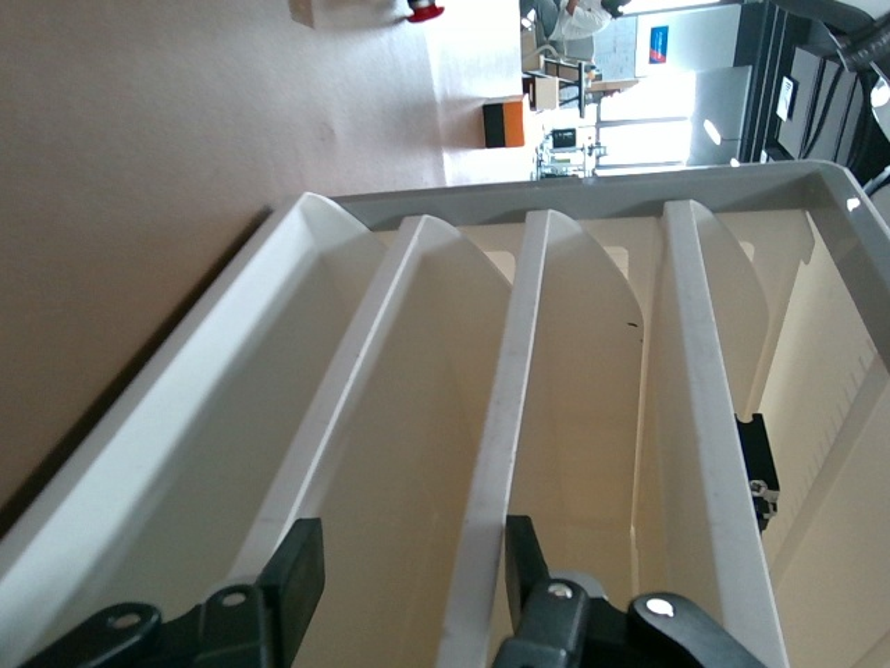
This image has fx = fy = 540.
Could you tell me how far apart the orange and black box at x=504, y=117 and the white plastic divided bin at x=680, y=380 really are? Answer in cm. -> 79.5 centimetres.
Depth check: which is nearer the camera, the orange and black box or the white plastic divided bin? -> The white plastic divided bin.
